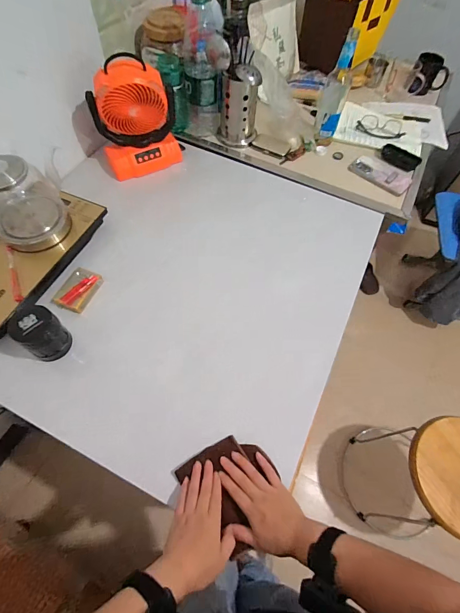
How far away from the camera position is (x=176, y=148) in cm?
87.6

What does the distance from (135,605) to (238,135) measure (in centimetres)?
102.1

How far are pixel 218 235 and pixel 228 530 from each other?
0.635 m

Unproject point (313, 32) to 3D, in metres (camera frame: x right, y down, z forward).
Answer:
(0.286, -0.935, 1.087)

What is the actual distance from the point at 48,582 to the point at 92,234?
31.64 inches

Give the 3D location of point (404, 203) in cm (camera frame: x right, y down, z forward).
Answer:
(47.1, -27.9, 86.2)

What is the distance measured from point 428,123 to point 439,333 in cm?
97.8

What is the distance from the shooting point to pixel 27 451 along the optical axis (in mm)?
1193

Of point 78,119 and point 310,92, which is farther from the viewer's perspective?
point 310,92

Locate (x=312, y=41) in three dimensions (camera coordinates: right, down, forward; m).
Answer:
(0.286, -0.920, 1.106)

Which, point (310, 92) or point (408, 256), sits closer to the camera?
point (310, 92)

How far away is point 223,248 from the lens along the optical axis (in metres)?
0.816

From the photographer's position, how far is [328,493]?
1164 mm

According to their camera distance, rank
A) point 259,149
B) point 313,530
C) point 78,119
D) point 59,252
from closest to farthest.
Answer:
point 313,530 < point 59,252 < point 78,119 < point 259,149

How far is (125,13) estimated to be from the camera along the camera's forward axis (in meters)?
0.805

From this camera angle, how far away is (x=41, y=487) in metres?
1.187

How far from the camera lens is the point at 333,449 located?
47.64 inches

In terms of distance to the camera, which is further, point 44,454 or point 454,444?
point 44,454

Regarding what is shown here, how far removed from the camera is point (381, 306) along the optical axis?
5.135 ft

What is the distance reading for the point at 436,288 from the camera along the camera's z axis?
4.349 feet

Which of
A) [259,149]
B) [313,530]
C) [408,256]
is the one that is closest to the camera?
[313,530]

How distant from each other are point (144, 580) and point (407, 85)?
1.488 meters

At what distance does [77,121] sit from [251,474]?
91.8 centimetres
